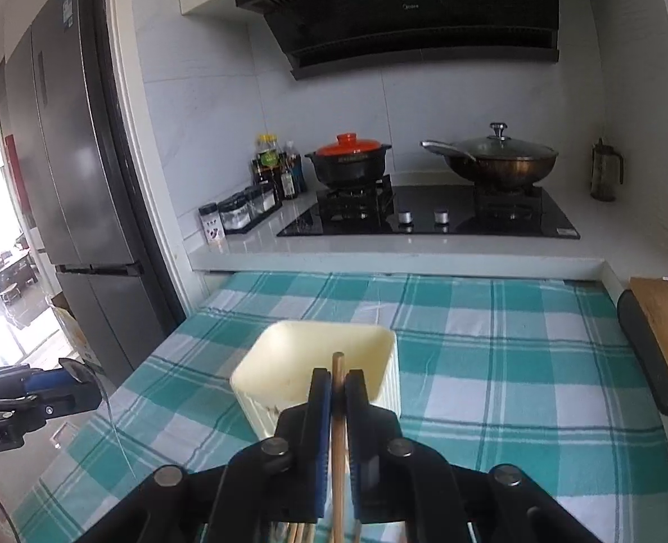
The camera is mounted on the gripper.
**What is the true 3D distance from pixel 598,315 to pixel 323,237, in centimetres? Round it. Return JSON.**
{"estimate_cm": 64}

**What's the depth of pixel 598,315 in this frame, in centimetres? Round it. Return JSON.**
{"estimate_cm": 48}

**is pixel 48,381 more distant from the lens than pixel 511,197
Return JSON.**
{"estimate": false}

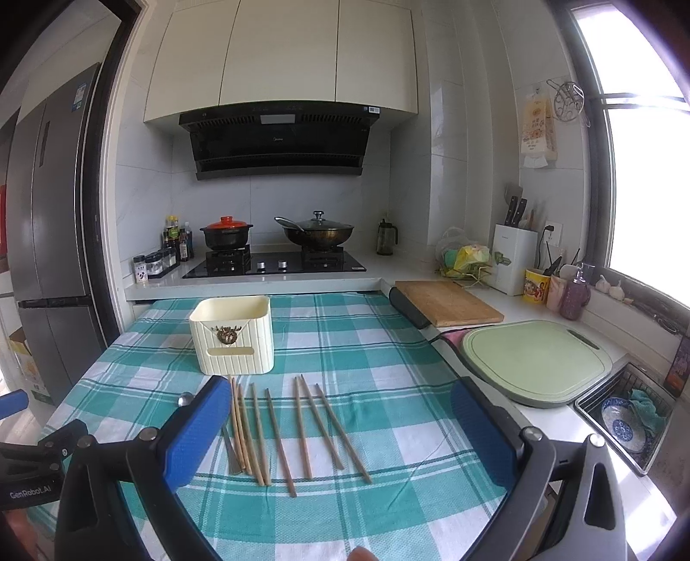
**What is the true 3D distance from pixel 360,432 to pixel 245,313, in centimetres? Round it. Return JSON.**
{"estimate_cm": 36}

**What's the depth of pixel 199,221 in this frame, in centimetres? Round it. Return JSON.**
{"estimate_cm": 129}

**is pixel 413,199 more distant from the lens than pixel 548,253
Return JSON.**
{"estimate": true}

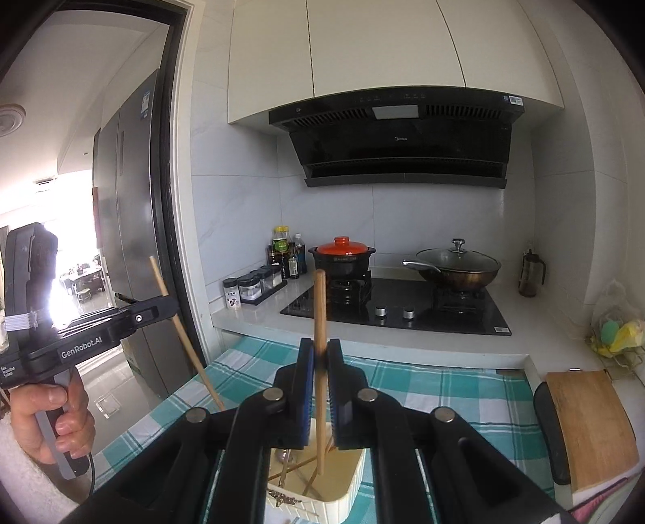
**What is the true 3D distance from pixel 169,195 to pixel 303,82, in centimetres? Round it. Return JSON.**
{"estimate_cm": 59}

**What's the depth of pixel 169,195 in this frame, in centimetres? Round it. Return JSON.**
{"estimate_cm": 68}

**is pixel 303,82 more distant from the lens than pixel 148,323
Return JSON.**
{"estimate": true}

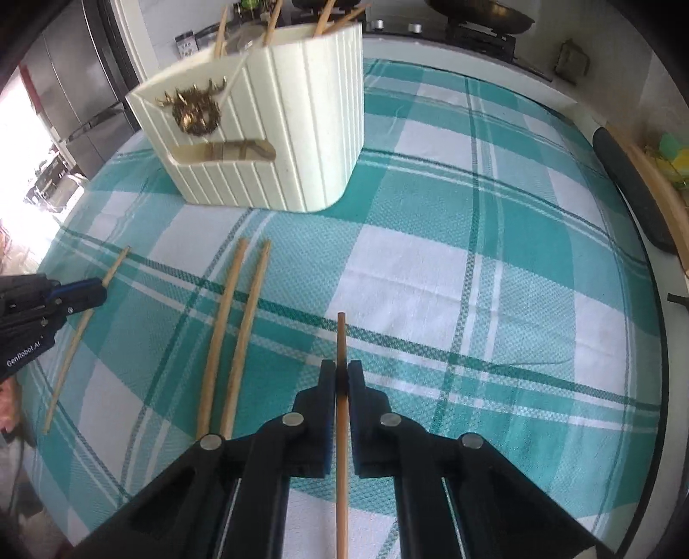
**What is the true 3D distance from pixel 378,224 to pixel 216,253, in centimetres? Round it. Return JSON.**
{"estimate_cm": 12}

**What's the depth of pixel 166,287 in this frame, in centimetres? Round it. Return JSON.**
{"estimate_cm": 17}

**is pixel 302,104 more distant from the lens than pixel 378,224
Return JSON.**
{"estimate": false}

